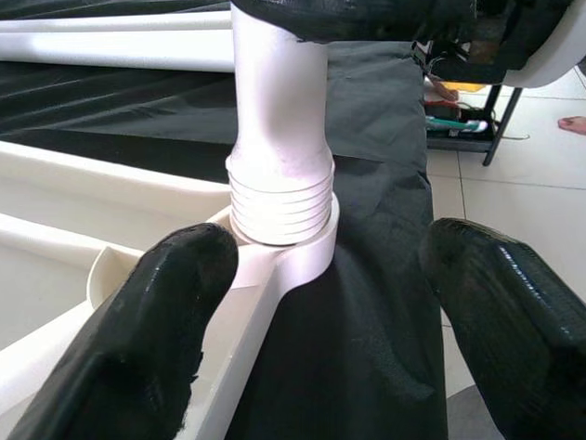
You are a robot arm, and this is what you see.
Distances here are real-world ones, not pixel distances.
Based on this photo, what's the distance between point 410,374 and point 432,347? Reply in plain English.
The distance separating point 410,374 and point 432,347 is roughly 1.7 centimetres.
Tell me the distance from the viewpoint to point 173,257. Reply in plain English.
Along the camera's viewing axis, point 173,257 is 7.3 centimetres out.
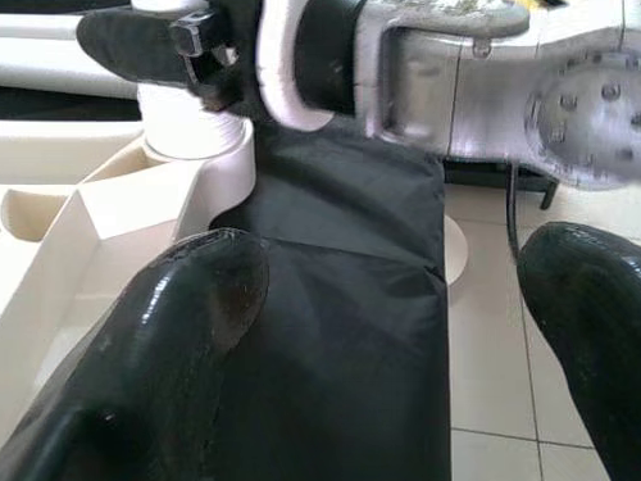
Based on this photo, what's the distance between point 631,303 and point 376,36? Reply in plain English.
The distance separating point 631,303 and point 376,36 is roughly 13.0 centimetres.
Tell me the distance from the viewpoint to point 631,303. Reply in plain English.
Along the camera's viewing axis, point 631,303 is 6.6 centimetres out.
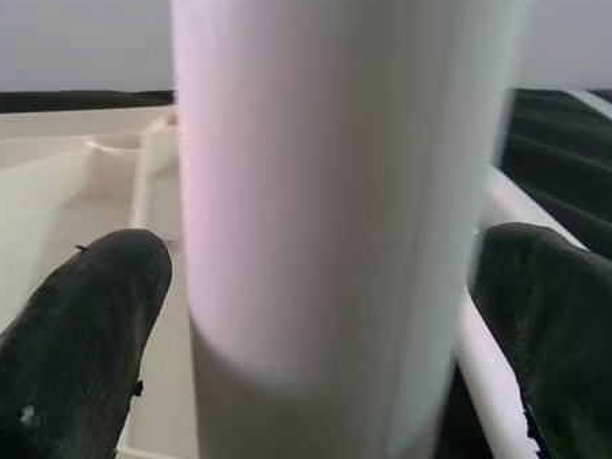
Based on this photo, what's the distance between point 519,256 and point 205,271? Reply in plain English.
The distance separating point 519,256 and point 205,271 is roughly 4.8 centimetres.
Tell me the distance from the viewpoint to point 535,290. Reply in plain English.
Along the camera's viewing axis, point 535,290 is 8.2 centimetres out.
